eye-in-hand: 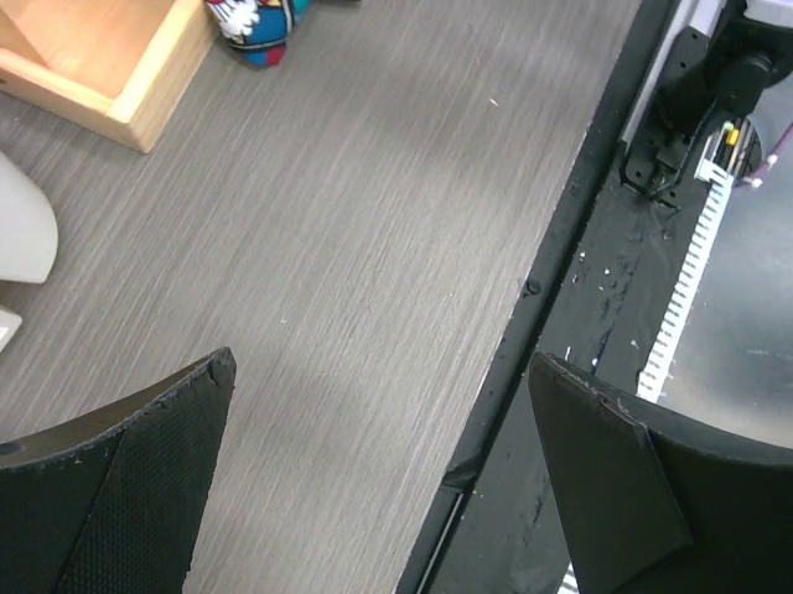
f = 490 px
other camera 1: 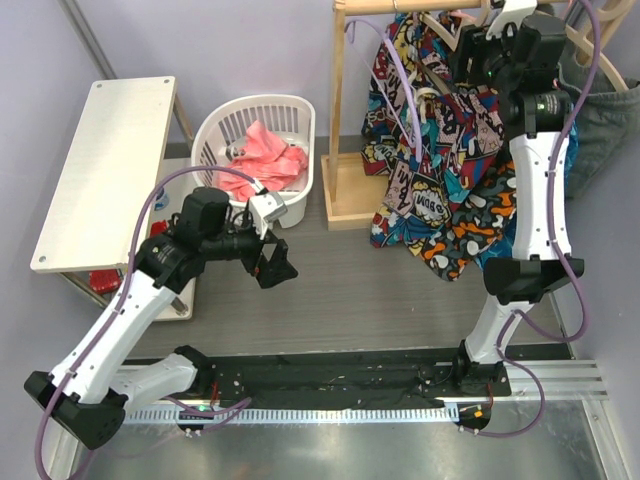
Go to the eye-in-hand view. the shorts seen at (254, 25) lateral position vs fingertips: left: 11.0 centimeters
